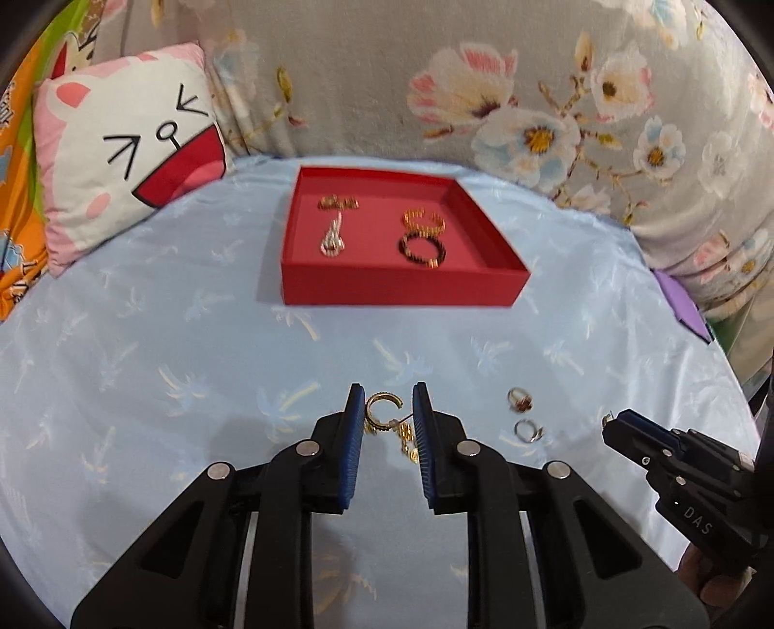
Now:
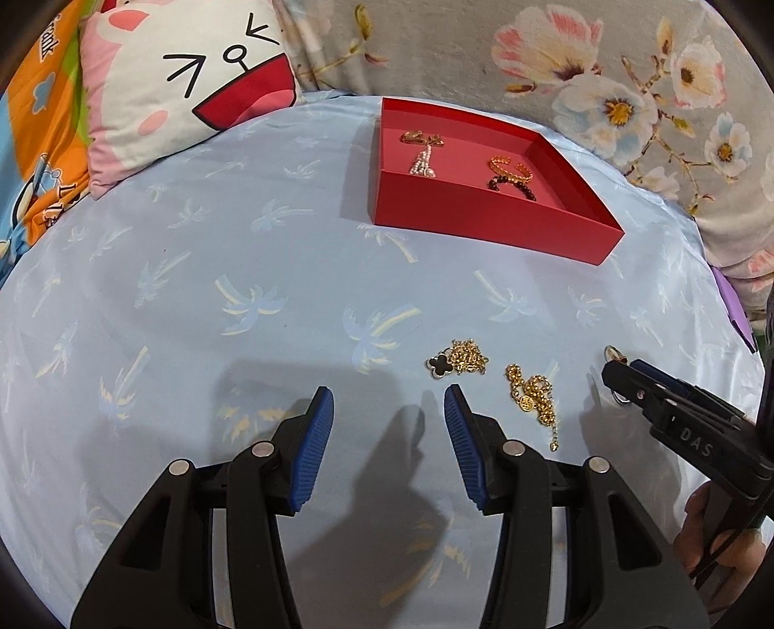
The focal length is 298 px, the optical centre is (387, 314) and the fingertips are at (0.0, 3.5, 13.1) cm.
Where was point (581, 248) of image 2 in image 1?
[487, 296]
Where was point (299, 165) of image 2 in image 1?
[224, 246]
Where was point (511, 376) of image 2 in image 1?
[401, 434]
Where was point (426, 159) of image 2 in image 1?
[337, 230]
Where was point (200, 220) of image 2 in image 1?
[143, 309]
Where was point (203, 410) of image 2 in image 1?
[160, 477]
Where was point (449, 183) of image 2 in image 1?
[346, 266]
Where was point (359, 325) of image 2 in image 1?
[269, 403]
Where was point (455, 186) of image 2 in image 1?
[352, 267]
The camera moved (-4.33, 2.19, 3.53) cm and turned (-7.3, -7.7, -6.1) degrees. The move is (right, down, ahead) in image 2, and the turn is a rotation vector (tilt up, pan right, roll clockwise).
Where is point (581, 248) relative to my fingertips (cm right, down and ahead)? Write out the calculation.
Same point in image 1: (487, 296)
Lens distortion: too large to triangulate
Depth ~ 23.7 cm
Right of the camera ~ 18.7 cm
Down from the camera ~ -6.3 cm
From the fingertips = (right, down, depth) - fingertips = (18.7, -6.3, 23.7) - (0.0, 3.5, 13.1) = (18.7, -9.8, 10.6) cm
Is that point where the fingertips would close? no
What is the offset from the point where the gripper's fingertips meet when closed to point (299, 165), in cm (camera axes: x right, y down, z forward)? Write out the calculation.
Same point in image 1: (224, 246)
Lens distortion: too large to triangulate
Depth ~ 27.5 cm
Right of the camera ~ -9.2 cm
Down from the camera ~ -15.6 cm
From the fingertips = (right, down, depth) - fingertips = (-9.2, -15.6, 27.5) - (0.0, 3.5, 13.1) = (-9.2, -19.1, 14.4) cm
Is that point where the fingertips would close? no
